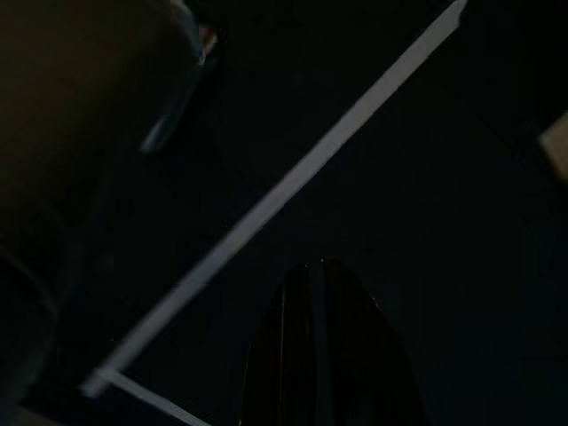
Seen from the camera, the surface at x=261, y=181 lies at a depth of 64cm.
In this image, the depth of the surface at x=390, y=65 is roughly 61cm.
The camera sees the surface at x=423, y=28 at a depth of 59cm.
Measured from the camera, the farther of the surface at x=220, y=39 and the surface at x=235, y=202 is the surface at x=235, y=202.
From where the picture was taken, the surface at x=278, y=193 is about 65cm away.
